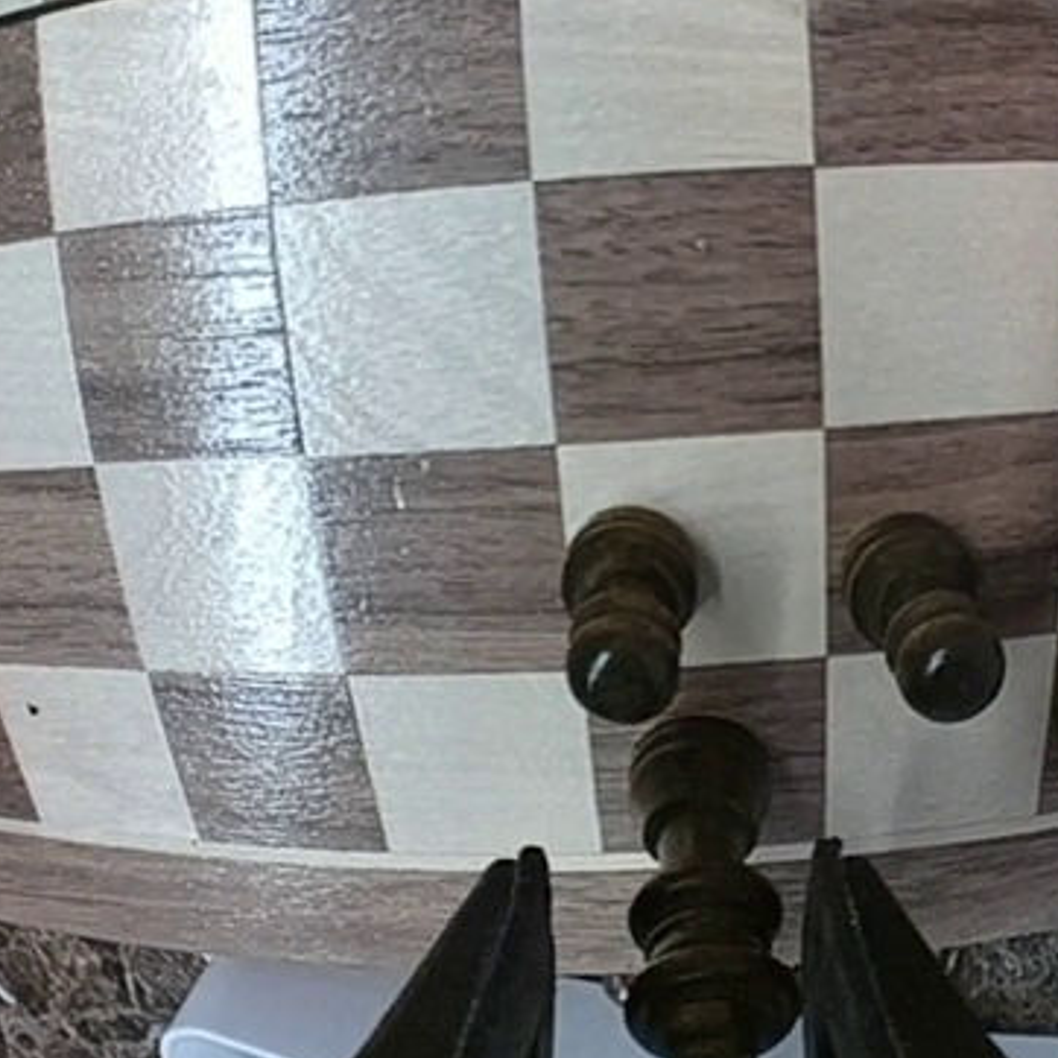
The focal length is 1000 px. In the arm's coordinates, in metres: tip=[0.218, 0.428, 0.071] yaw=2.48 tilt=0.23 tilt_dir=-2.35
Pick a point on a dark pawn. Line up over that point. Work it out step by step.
Dark pawn: pixel (913, 583)
Where the gripper would land: (678, 902)
Error right in the image ≈ 0.026 m
Error up in the image ≈ 0.029 m
Image right, in the arm's axes = (cos(yaw), sin(yaw)) = (cos(2.48), sin(2.48)) = (-0.789, 0.614)
Image up, in the arm's axes = (-sin(yaw), cos(yaw)) = (-0.614, -0.789)
Move = error right × image right + error up × image up = 0.026 × (-0.789, 0.614) + 0.029 × (-0.614, -0.789) = (-0.038, -0.007) m
Target = tip + move = (0.218, 0.428) + (-0.038, -0.007) = (0.180, 0.421) m
Length of the move = √((-0.038)² + (-0.007)²) = 0.039 m
Already lined up (within 0.02 m)? 0.039 ≥ 0.02, so no
